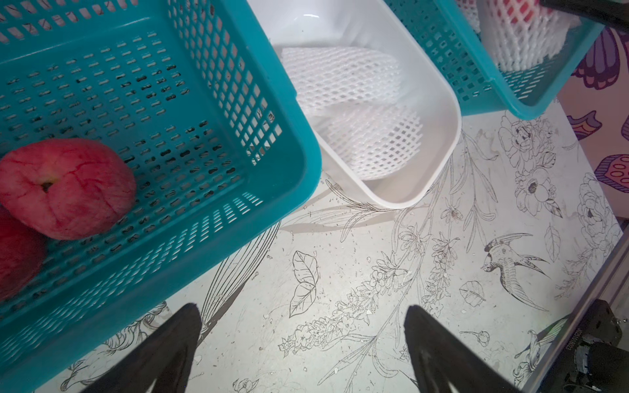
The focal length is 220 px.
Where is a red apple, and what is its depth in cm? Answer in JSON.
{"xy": [66, 180], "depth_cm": 14.3}
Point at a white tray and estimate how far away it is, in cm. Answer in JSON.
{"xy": [361, 23], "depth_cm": 26.3}
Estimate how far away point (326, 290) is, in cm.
25.2
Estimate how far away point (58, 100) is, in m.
0.198
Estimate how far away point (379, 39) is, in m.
0.261
